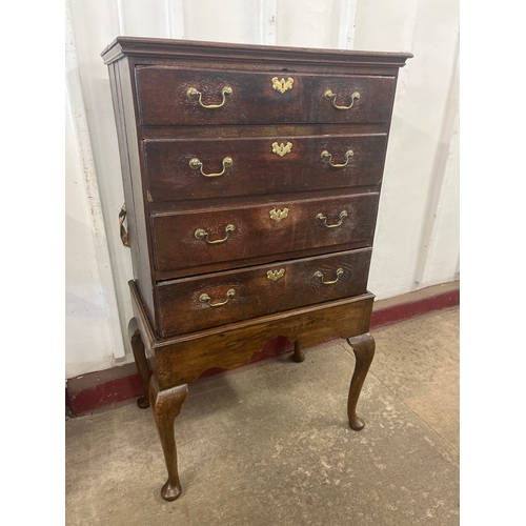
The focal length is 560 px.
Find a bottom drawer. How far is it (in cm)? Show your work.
Location: (259, 290)
Endpoints: (158, 311), (368, 267)
Size in the image = √((368 - 158)² + (311 - 267)²) = 215 px
Physical size ≈ 79.1 cm
Depth = focal length · physical size / size in the image = 560 · 79.1 / 215 = 206.0 cm
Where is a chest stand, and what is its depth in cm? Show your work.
Location: (239, 352)
Endpoints: (142, 384), (369, 321)
Size in the image = √((369 - 142)² + (384 - 321)²) = 236 px
Physical size ≈ 88.9 cm
Depth = focal length · physical size / size in the image = 560 · 88.9 / 236 = 210.9 cm
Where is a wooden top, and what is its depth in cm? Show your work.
Location: (246, 52)
Endpoints: (107, 47), (408, 58)
Size in the image = √((408 - 107)² + (58 - 47)²) = 301 px
Physical size ≈ 92.2 cm
Depth = focal length · physical size / size in the image = 560 · 92.2 / 301 = 171.5 cm
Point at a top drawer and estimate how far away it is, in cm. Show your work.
Location: (260, 98)
Endpoints: (138, 96), (392, 98)
Size in the image = √((392 - 138)² + (98 - 96)²) = 254 px
Physical size ≈ 81.5 cm
Depth = focal length · physical size / size in the image = 560 · 81.5 / 254 = 179.7 cm
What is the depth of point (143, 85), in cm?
165.2
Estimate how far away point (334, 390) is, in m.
2.831
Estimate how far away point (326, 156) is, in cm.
195.8
